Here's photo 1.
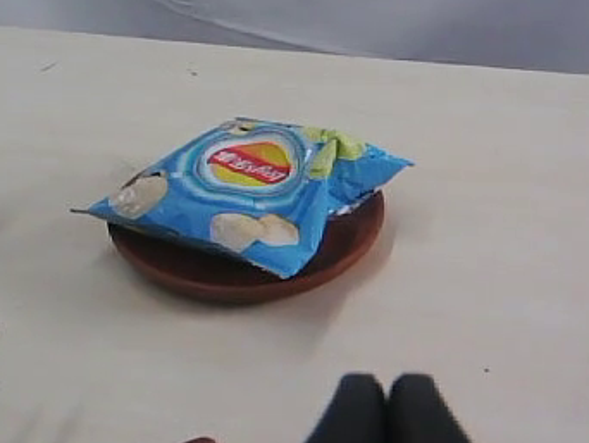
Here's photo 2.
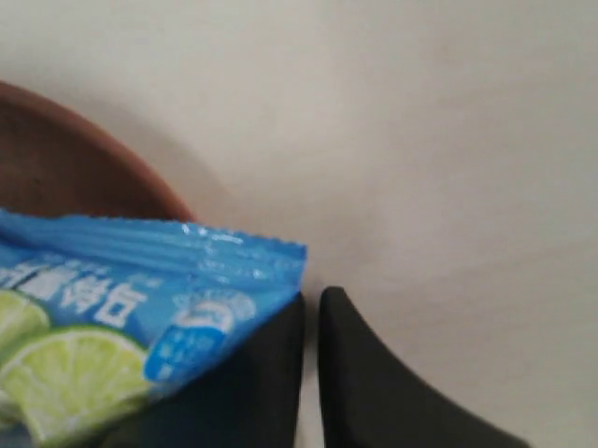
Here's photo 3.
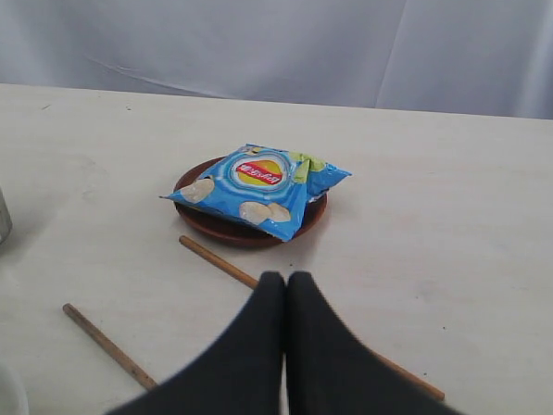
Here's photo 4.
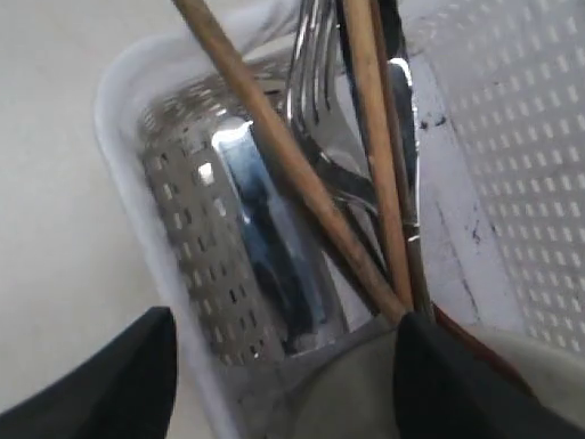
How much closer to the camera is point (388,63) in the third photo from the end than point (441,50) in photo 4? 12.4 centimetres.
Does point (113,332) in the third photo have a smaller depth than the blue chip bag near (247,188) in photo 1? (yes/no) Yes.
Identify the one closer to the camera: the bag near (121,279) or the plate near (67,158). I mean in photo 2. The bag.
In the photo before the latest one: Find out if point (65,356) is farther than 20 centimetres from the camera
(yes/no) Yes.
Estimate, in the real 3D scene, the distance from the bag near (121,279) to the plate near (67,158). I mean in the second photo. ~4.5 centimetres.
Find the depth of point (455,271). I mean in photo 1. ~44.6 centimetres.
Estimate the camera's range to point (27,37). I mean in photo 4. ~20.3 centimetres.
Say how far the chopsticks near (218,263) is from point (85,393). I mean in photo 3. ~13.8 centimetres.
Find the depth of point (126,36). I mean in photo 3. ~91.8 centimetres.
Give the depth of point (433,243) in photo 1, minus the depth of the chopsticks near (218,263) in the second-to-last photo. 7.5 centimetres.
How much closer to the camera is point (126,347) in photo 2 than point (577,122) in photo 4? 10.4 centimetres.
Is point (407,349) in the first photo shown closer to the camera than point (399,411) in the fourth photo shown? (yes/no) No.
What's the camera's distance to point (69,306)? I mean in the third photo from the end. ~8.0 centimetres.
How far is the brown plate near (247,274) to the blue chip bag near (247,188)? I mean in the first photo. ~4.4 centimetres.
